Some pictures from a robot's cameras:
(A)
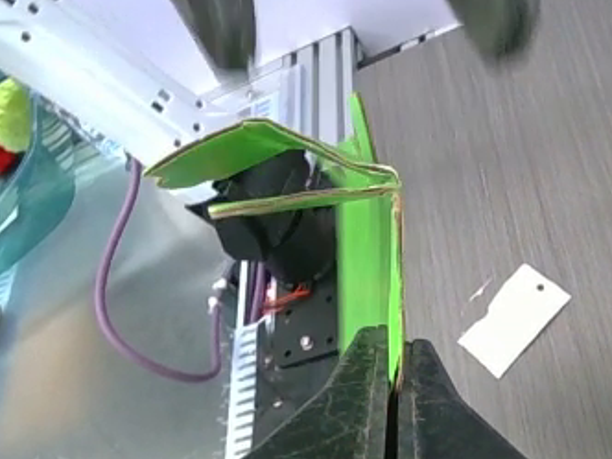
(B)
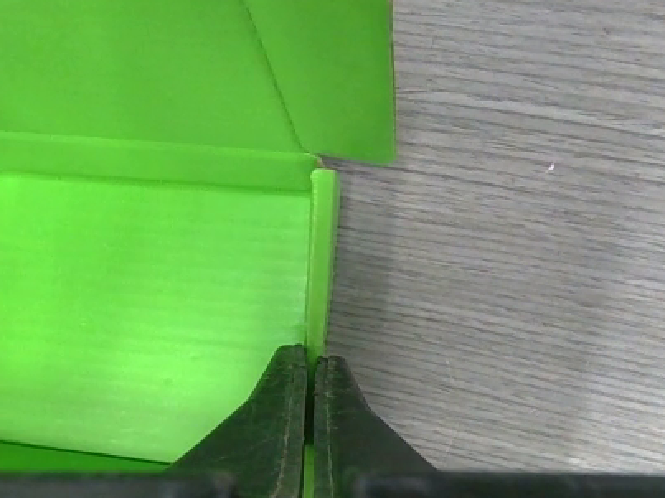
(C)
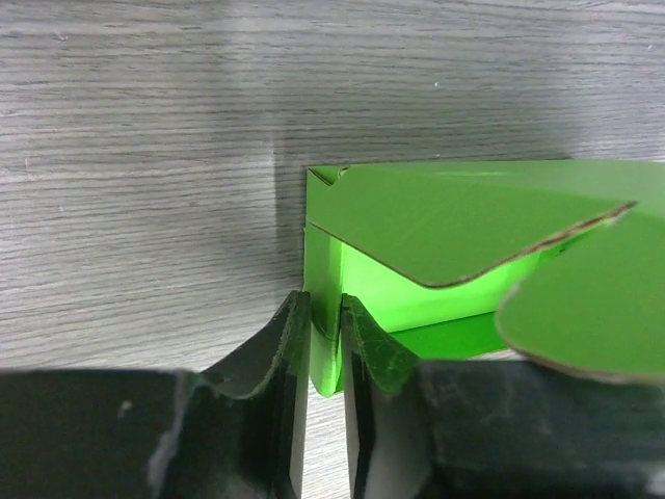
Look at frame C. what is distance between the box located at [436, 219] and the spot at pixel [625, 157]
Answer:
~165 millimeters
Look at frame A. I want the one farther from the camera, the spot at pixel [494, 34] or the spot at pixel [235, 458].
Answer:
the spot at pixel [235, 458]
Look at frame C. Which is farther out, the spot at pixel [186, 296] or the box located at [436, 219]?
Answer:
the spot at pixel [186, 296]
